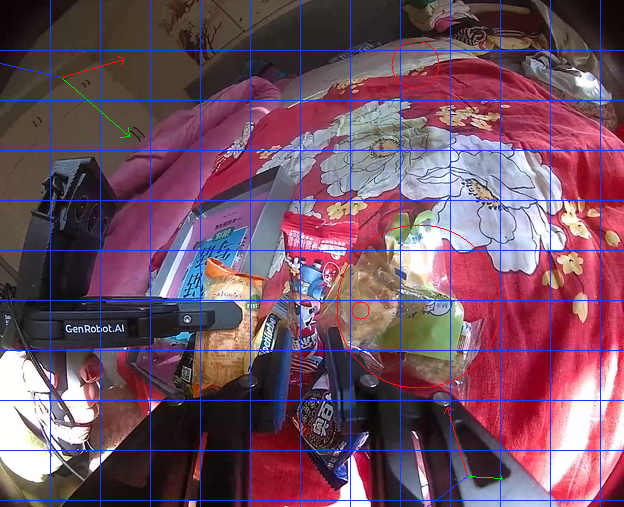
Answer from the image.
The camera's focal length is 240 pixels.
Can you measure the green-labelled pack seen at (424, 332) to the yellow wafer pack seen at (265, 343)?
10.7 centimeters
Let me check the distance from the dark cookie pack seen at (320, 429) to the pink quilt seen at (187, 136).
90.9 centimeters
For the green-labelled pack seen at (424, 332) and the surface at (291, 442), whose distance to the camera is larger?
the surface at (291, 442)
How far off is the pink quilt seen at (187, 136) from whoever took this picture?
66.9 centimeters
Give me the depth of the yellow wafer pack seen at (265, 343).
16.3 centimeters
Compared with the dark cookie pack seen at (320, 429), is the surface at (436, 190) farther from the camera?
yes
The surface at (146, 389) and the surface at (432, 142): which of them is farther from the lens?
the surface at (146, 389)
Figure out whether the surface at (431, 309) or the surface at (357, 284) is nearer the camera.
the surface at (431, 309)
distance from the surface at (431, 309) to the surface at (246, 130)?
70.7 centimeters
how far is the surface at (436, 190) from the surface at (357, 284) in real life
10.1 centimeters
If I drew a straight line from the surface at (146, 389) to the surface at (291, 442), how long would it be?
26.0 centimeters
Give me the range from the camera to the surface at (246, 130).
60.4 centimeters
